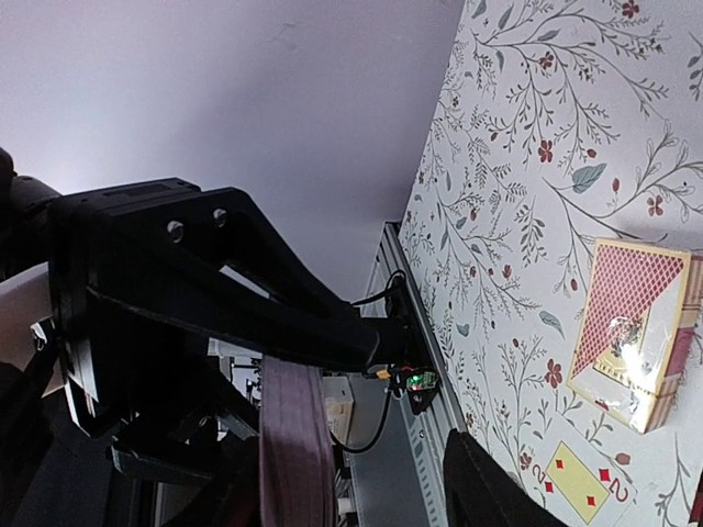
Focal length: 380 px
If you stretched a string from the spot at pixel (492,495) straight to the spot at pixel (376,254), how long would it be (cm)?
63.1 centimeters

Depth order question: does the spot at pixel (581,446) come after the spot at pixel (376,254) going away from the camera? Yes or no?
no

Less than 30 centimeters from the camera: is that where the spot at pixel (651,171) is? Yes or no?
yes

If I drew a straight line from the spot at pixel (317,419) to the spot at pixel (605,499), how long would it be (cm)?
20.8 centimeters

